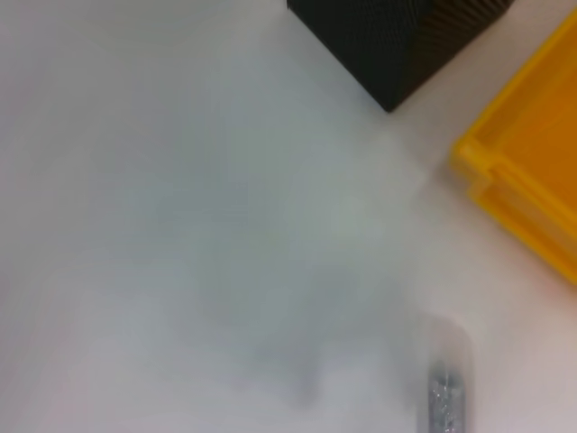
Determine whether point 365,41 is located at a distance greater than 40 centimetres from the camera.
no
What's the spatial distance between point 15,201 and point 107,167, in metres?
The distance is about 0.04 metres.
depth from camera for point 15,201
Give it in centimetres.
Roughly 25 centimetres.
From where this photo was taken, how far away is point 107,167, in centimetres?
Roughly 25 centimetres from the viewpoint.
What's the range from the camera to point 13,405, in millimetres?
It's about 238 millimetres away.
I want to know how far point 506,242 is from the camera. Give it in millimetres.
Around 234 millimetres.
